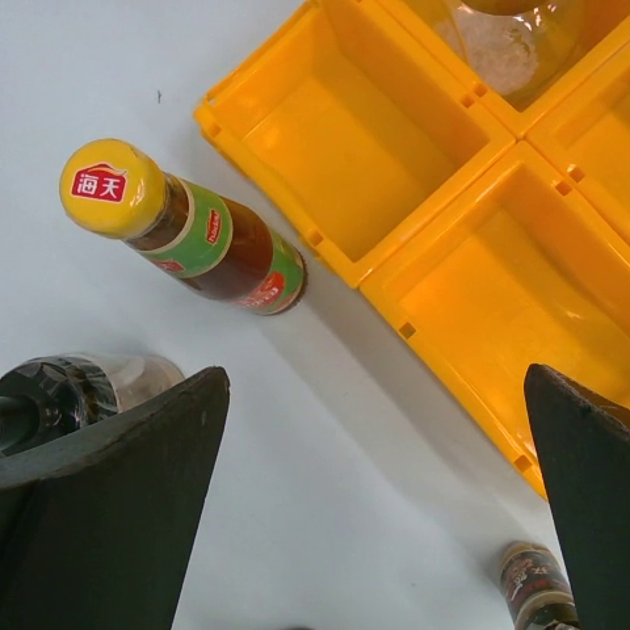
How far in front of the end effector tip, along its axis, is the sauce bottle at 187,229? A rough figure will do.
=> Around 74 millimeters.
how much to nudge the hand left or right for the sauce bottle at 187,229
A rough figure will do.
=> Left 74 millimeters.
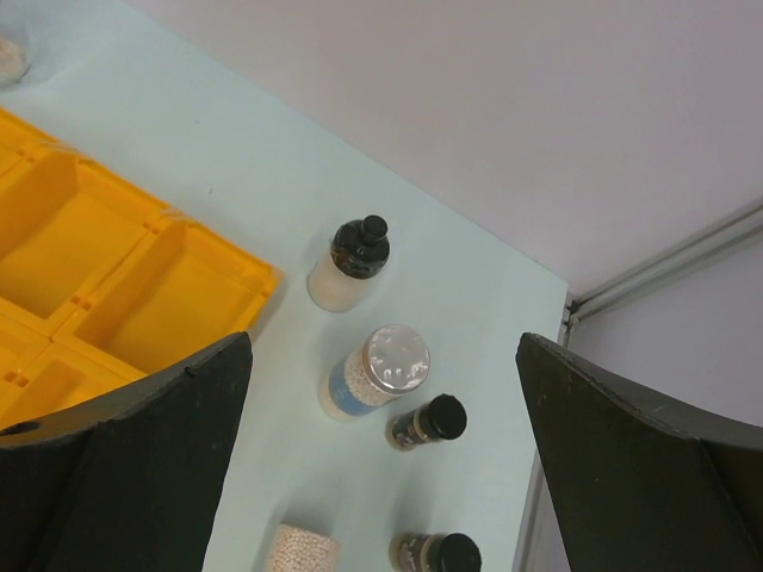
How far in front of the end effector tip, along its axis, is the black-capped jar at 428,422? A rough figure will do.
=> Around 92 millimeters.
how much to nudge the hand left or right for the nozzle bottle at 347,266
A rough figure will do.
=> Left 37 millimeters.
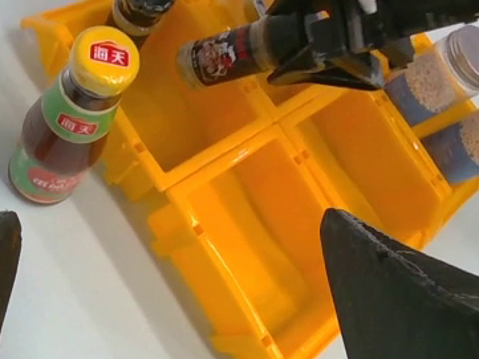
How far in front of the end effector tip, along its axis, is the dark-labelled spice jar at 231,53? A rough figure will do.
=> Around 213 millimeters.
how much to nudge the hand left or right for the dark-labelled spice jar at 231,53
A rough figure will do.
=> Right 42 millimeters.
